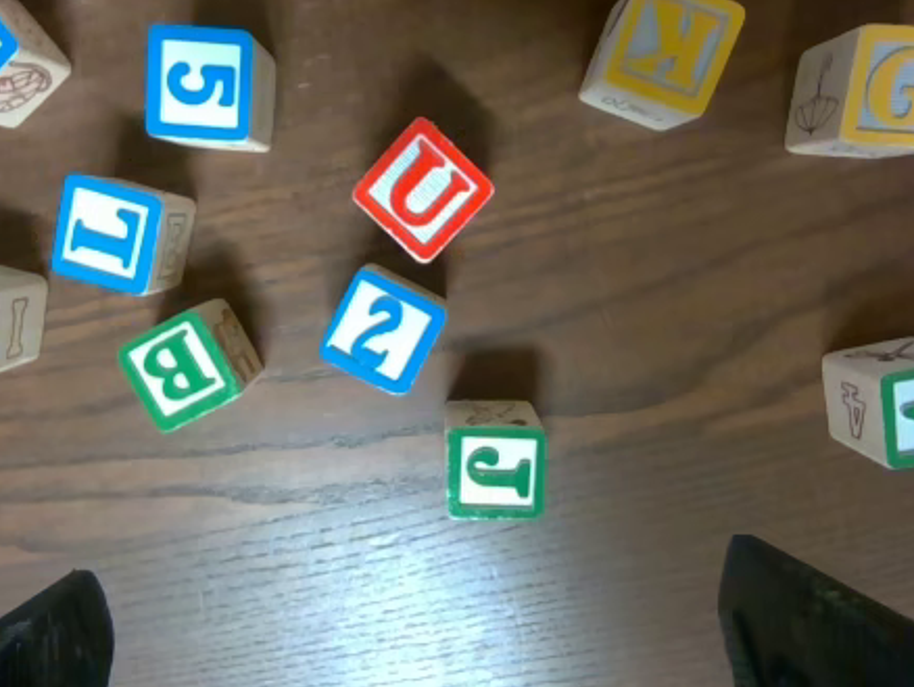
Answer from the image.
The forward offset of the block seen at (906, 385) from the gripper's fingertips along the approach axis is 11 centimeters.
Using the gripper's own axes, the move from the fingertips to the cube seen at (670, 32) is 7 centimeters right, 8 centimeters up and 13 centimeters forward.
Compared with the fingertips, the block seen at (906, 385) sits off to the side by 15 centimeters right.
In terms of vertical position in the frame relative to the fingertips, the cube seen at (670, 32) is further up.
